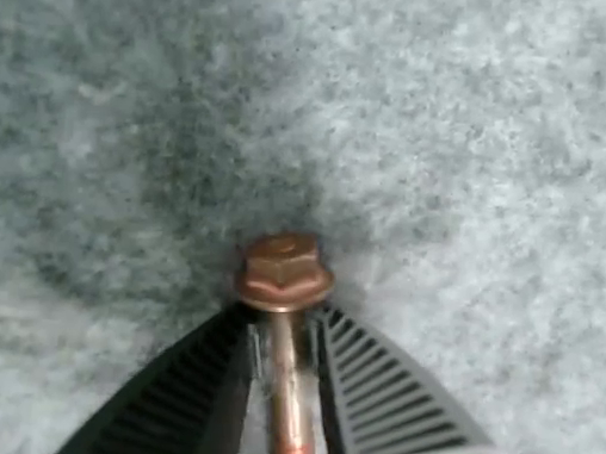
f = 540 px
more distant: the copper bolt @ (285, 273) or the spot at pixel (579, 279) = The spot at pixel (579, 279).
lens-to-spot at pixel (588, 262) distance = 13.9 centimeters.
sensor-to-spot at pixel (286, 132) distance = 11.4 centimeters.
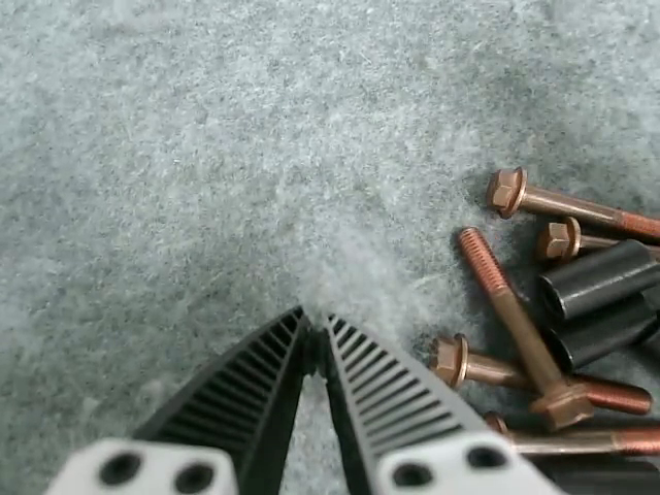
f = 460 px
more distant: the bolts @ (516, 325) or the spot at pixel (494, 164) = The spot at pixel (494, 164).
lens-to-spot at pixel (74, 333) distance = 17.6 centimeters.
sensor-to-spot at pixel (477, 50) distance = 21.4 centimeters.
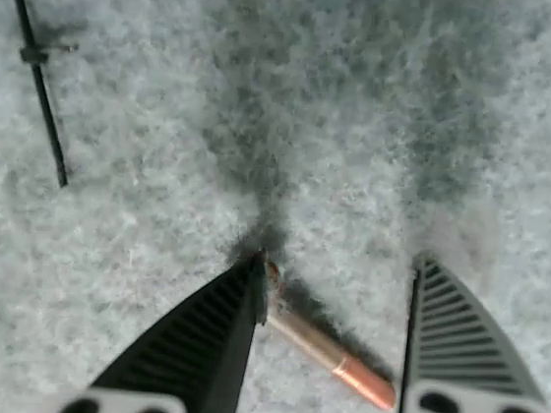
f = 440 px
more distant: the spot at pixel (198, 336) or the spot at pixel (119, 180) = The spot at pixel (119, 180).
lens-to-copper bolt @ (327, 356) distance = 14.1 centimeters.
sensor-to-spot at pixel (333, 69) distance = 11.3 centimeters.
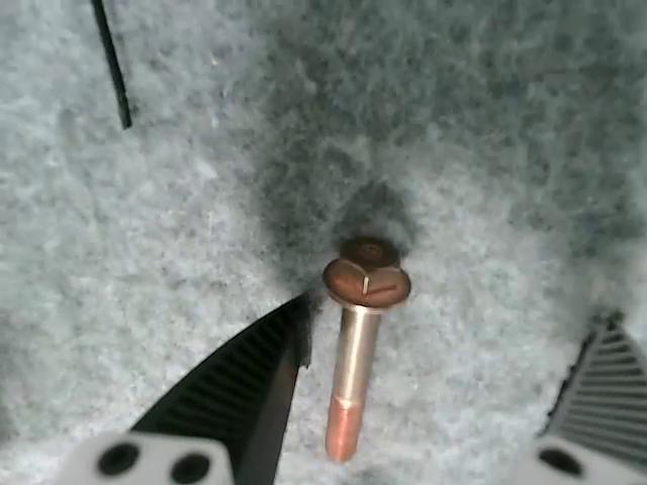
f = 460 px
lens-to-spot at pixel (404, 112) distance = 9.9 centimeters.
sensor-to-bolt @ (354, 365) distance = 11.6 centimeters.
